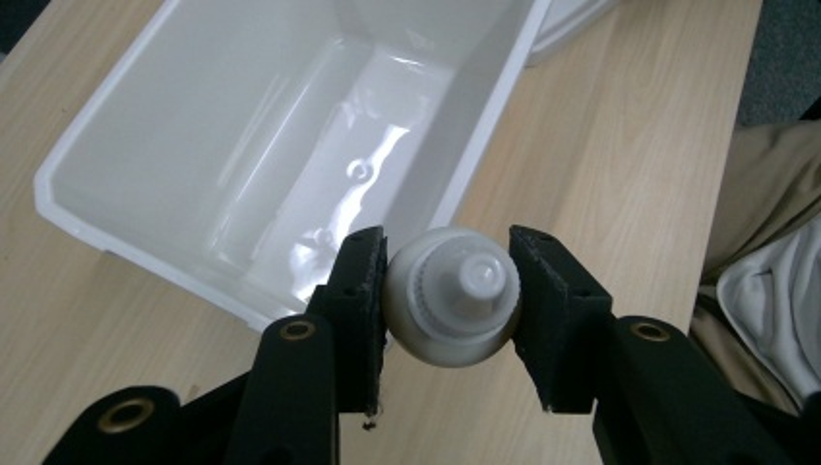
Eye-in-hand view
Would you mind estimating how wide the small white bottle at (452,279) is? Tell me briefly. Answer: The breadth of the small white bottle at (452,279) is about 2.8 centimeters.
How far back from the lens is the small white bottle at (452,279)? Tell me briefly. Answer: The small white bottle at (452,279) is at a depth of 8.0 centimeters.
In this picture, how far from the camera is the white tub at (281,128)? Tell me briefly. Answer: Measured from the camera, the white tub at (281,128) is 33.1 centimeters away.
